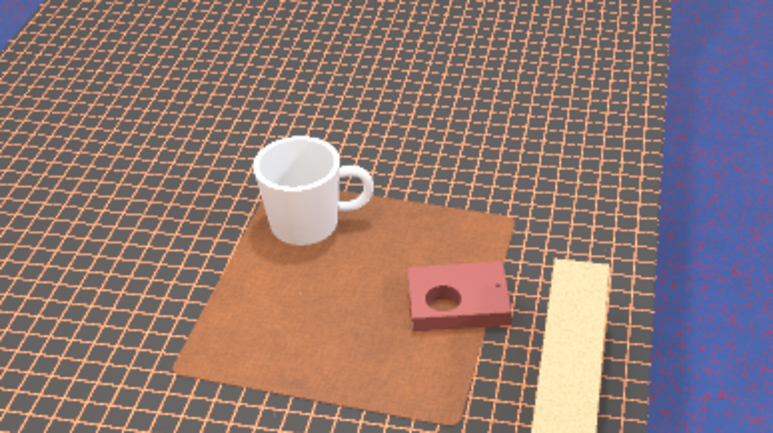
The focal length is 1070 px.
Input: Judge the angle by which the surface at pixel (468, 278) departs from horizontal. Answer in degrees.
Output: 0°
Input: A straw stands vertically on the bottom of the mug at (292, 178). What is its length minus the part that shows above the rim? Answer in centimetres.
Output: 6.9 cm
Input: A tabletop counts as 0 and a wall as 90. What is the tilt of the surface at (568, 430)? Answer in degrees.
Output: 0°
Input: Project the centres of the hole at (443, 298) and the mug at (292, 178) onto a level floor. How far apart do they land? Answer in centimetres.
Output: 19.0 cm
